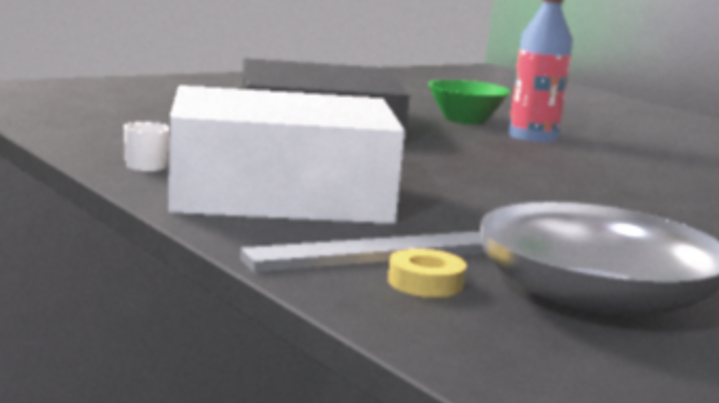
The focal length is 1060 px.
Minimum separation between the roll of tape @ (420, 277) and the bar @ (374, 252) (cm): 2.6 cm
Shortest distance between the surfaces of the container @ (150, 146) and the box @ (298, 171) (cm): 1.5 cm
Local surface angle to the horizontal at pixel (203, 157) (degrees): 90 degrees
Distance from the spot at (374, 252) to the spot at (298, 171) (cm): 13.6 cm
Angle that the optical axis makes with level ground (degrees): 16 degrees
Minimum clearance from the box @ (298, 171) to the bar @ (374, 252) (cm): 6.5 cm
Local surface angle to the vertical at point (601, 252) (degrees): 61 degrees
